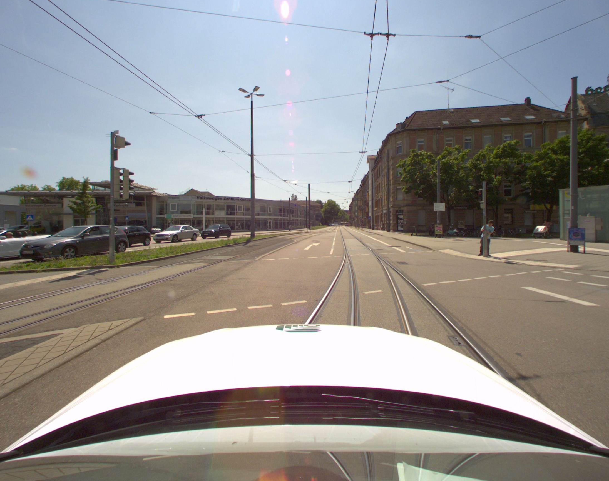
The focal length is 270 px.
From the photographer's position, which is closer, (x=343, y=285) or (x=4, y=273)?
(x=343, y=285)

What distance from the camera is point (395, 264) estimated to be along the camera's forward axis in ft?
34.9

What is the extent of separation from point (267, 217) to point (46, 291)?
2235 inches

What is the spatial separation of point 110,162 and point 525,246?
22.9 m

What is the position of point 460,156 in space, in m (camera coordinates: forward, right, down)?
(30.11, 17.30, -9.26)

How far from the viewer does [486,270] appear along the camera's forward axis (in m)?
9.61

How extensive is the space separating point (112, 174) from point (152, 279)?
183 inches

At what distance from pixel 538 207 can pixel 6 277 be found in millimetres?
51557

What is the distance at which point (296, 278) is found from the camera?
776 centimetres

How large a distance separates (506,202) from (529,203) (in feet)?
36.1

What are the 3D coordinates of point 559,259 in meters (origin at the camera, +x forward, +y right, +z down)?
(12.62, 11.35, 0.79)

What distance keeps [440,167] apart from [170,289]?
2650cm

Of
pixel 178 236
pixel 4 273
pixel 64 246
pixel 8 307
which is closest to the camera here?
pixel 8 307

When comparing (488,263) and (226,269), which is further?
(488,263)

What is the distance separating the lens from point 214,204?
5419cm

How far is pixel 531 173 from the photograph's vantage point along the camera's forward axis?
3092 cm

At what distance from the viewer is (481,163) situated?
33.8 meters

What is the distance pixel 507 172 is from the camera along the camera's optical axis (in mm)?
34372

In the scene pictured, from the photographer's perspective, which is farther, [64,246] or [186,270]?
[64,246]

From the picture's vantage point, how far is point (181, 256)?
40.6 feet

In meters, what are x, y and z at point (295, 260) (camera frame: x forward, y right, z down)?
(11.51, -0.42, 0.80)

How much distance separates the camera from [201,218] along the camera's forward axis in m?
52.6

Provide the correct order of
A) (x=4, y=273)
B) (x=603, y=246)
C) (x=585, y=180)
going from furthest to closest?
(x=585, y=180), (x=603, y=246), (x=4, y=273)
